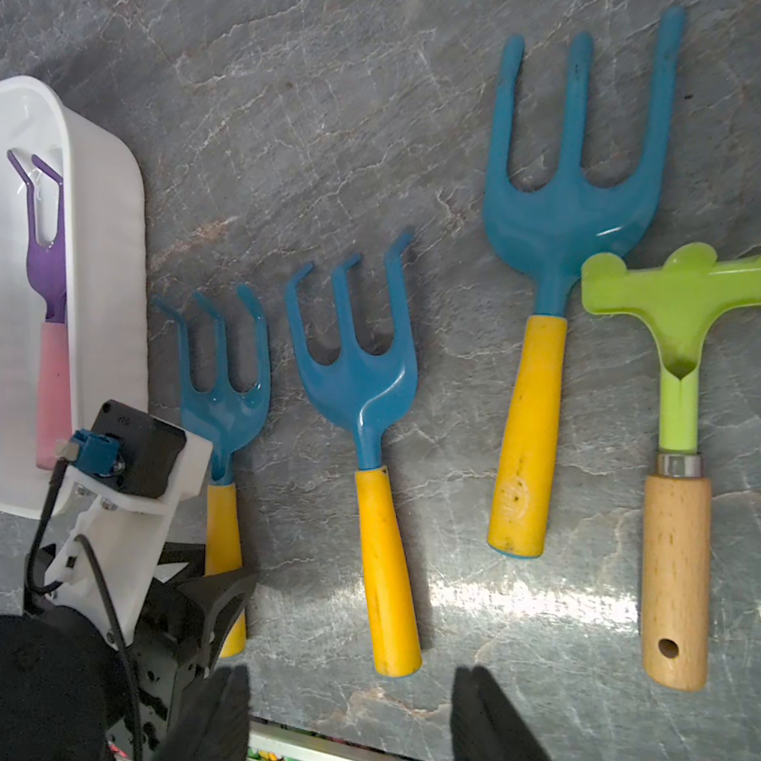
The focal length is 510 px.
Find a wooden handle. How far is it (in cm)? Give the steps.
Location: (679, 498)
Edge pixels: (674, 688), (677, 478)
Size in pixels = √((677 − 674)² + (688 − 478)²) = 210 px
Real size ≈ 7.9 cm
Depth = focal length × real size / size in pixels = 510 × 7.9 / 210 = 19.2 cm
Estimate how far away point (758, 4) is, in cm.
19.4
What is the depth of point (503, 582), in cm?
25.5
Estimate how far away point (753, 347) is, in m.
0.203
